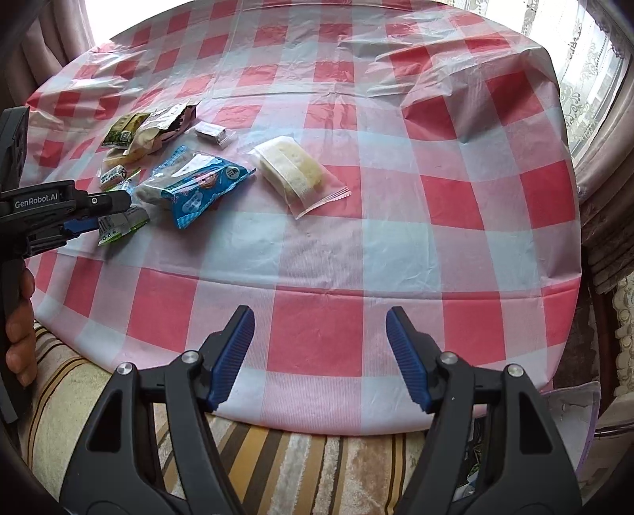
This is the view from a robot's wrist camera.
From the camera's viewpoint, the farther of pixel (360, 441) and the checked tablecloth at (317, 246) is the checked tablecloth at (317, 246).
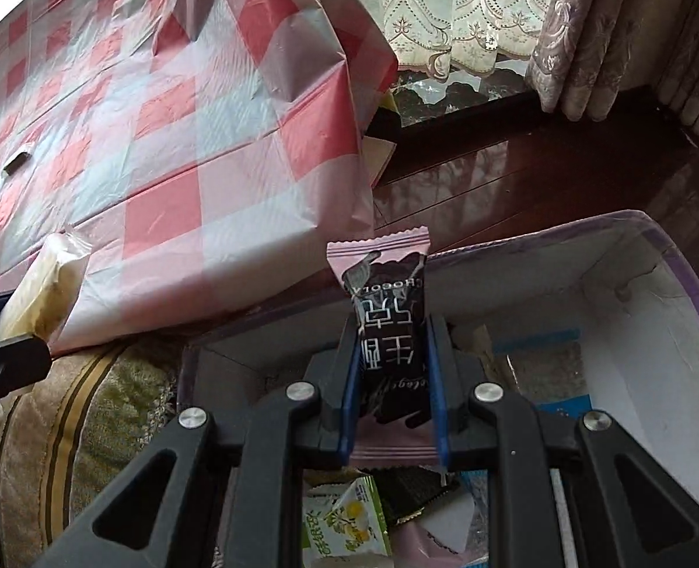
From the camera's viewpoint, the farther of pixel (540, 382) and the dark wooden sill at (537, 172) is the dark wooden sill at (537, 172).
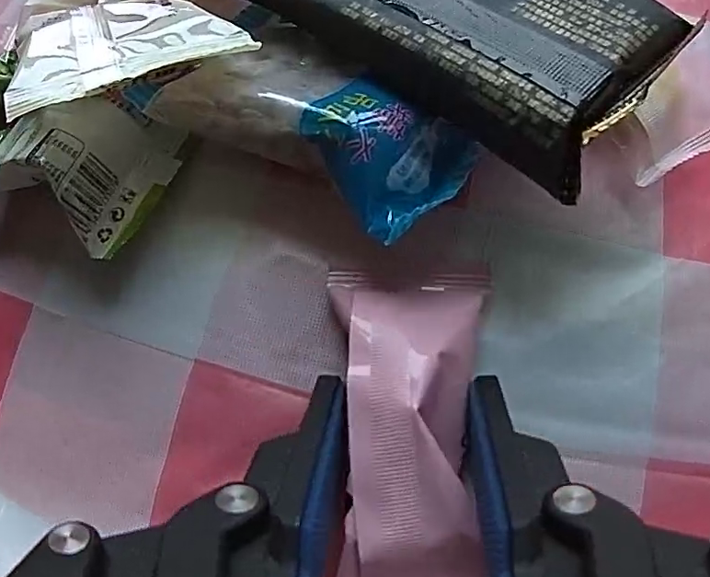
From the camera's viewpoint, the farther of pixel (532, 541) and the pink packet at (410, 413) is the pink packet at (410, 413).
